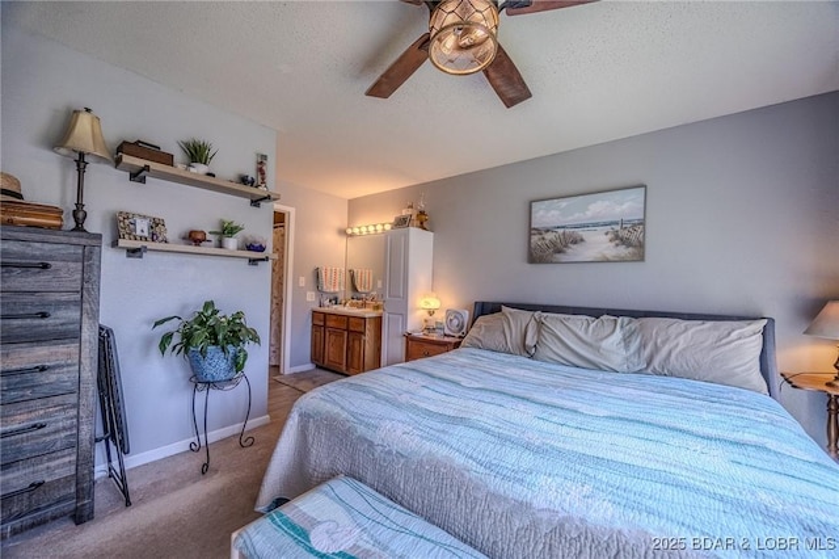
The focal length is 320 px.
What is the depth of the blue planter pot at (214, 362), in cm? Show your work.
Edges: (188, 364), (234, 364)
True span ≈ 29.6 cm
Span in pixels = 234 - 188 = 46 px
Distance from the camera = focal length · true span / span in pixels = 320 · 29.6 / 46 = 205.9 cm
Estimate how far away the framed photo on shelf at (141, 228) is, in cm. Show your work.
Edges: (116, 224), (166, 229)
True span ≈ 33.1 cm
Span in pixels = √((166 - 116)² + (229 - 224)²) = 50 px
Distance from the camera = focal length · true span / span in pixels = 320 · 33.1 / 50 = 211.8 cm
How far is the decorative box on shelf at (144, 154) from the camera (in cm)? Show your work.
Edges: (117, 146), (174, 158)
True span ≈ 37.0 cm
Span in pixels = √((174 - 117)² + (158 - 146)²) = 58 px
Distance from the camera = focal length · true span / span in pixels = 320 · 37.0 / 58 = 204.1 cm
